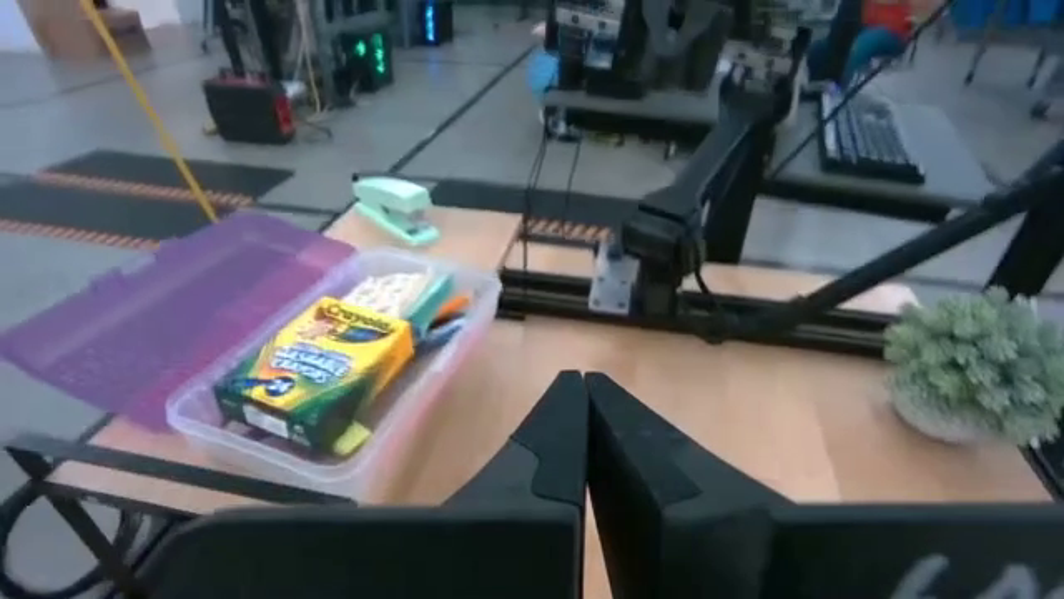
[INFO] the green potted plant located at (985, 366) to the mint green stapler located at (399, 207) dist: 54.3 centimeters
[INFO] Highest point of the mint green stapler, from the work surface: 19.3 centimeters
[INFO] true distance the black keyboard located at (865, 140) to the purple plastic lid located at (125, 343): 115.0 centimeters
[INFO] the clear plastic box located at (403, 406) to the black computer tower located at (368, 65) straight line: 482.9 centimeters
